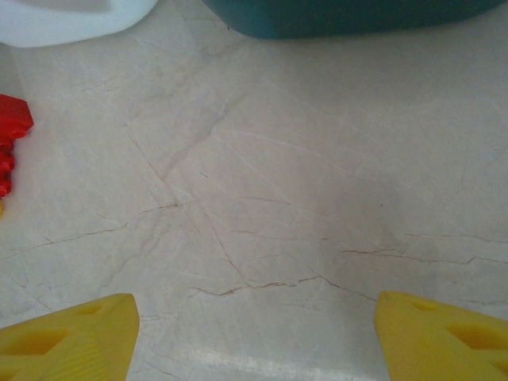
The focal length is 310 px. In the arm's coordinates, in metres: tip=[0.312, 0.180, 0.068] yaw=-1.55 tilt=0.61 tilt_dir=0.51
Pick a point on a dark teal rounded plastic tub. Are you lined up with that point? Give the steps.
Dark teal rounded plastic tub: at (262, 19)
Spot straight below the gripper: (292, 273)
Offset right in the picture ≈ -0.004 m
Offset up in the picture ≈ 0.108 m
Picture right, in the arm's axes = (cos(yaw), sin(yaw)) = (cos(-1.55), sin(-1.55)) = (0.021, -1.000)
Picture up, in the arm's axes = (-sin(yaw), cos(yaw)) = (1.000, 0.021)
Move = offset right × picture right + offset up × picture up = -0.004 × (0.021, -1.000) + 0.108 × (1.000, 0.021) = (0.108, 0.006) m
New position = tip + move = (0.312, 0.180) + (0.108, 0.006) = (0.420, 0.186) m
Distance to move = √(0.108² + 0.006²) = 0.108 m
Lined up (within 0.02 m)? 0.108 ≥ 0.02, so no
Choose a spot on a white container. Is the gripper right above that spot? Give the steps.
White container: at (30, 23)
Spot straight below the gripper: (292, 273)
Offset right in the picture ≈ -0.122 m
Offset up in the picture ≈ 0.126 m
Picture right, in the arm's axes = (cos(yaw), sin(yaw)) = (cos(-1.55), sin(-1.55)) = (0.021, -1.000)
Picture up, in the arm's axes = (-sin(yaw), cos(yaw)) = (1.000, 0.021)
Move = offset right × picture right + offset up × picture up = -0.122 × (0.021, -1.000) + 0.126 × (1.000, 0.021) = (0.123, 0.125) m
New position = tip + move = (0.312, 0.180) + (0.123, 0.125) = (0.435, 0.305) m
Distance to move = √(0.123² + 0.125²) = 0.175 m
Lined up (within 0.02 m)? 0.175 ≥ 0.02, so no
